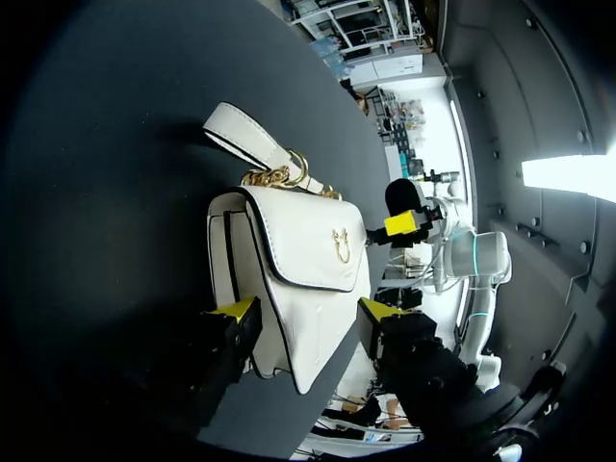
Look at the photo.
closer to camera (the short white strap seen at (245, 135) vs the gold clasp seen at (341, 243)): The short white strap.
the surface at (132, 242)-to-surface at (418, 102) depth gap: 405cm.
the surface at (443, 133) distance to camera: 408cm.
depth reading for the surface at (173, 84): 9cm.
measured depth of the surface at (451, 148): 407cm.
